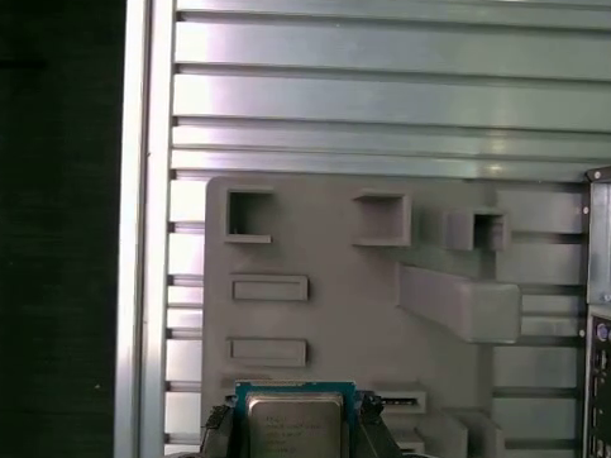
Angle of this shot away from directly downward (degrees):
6°
